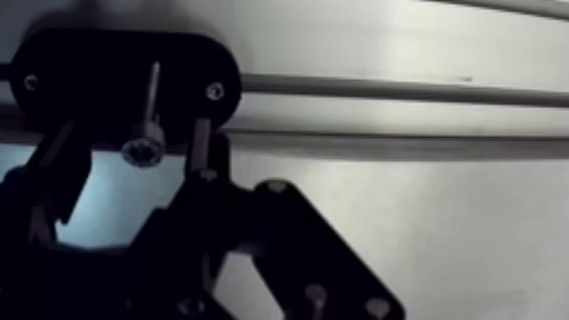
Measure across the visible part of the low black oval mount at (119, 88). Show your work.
Actual span ≈ 10.3 cm
Endpoints: (11, 83), (241, 94)
Span in the image = √((241 − 11)² + (94 − 83)²) = 230 px
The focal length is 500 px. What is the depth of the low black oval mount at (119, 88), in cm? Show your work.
Depth = focal length × actual span ÷ span in the image = 500 × 10.3 ÷ 230 = 22.4 cm
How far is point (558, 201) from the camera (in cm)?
24.8
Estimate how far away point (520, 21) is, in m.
0.211
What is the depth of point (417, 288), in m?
0.269
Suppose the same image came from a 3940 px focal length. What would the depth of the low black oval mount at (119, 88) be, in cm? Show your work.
Depth = focal length × actual span ÷ span in the image = 3940 × 10.3 ÷ 230 = 176.4 cm
